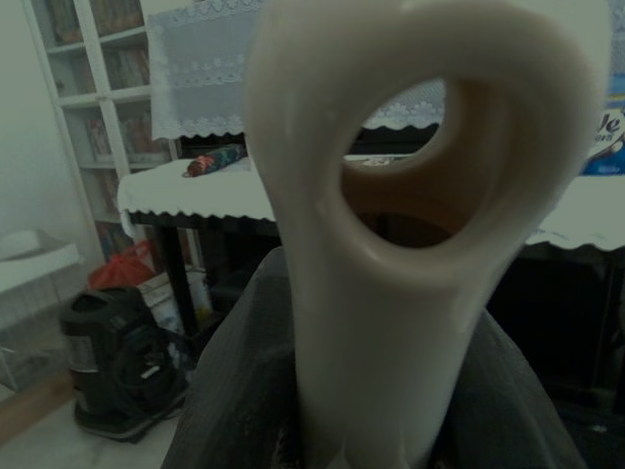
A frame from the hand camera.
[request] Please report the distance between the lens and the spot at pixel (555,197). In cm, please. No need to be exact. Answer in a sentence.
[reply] The depth of the spot at pixel (555,197) is 6 centimetres.
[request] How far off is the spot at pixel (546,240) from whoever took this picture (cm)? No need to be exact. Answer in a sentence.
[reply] The spot at pixel (546,240) lies at roughly 75 centimetres from the camera.
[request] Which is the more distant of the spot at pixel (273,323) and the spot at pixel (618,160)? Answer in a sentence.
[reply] Of the spot at pixel (273,323) and the spot at pixel (618,160), the one with the larger depth is the spot at pixel (618,160).
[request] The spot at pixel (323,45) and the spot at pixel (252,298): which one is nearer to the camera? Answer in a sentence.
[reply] In the comparison between the spot at pixel (323,45) and the spot at pixel (252,298), the closer to the camera is the spot at pixel (323,45).
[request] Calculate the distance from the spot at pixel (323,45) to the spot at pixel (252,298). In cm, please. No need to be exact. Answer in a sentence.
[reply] The spot at pixel (252,298) lies at a distance from the spot at pixel (323,45) of about 4 centimetres.
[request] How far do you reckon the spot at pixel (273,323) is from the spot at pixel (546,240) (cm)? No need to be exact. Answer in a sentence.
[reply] As the crow flies, the spot at pixel (273,323) to the spot at pixel (546,240) is 81 centimetres.
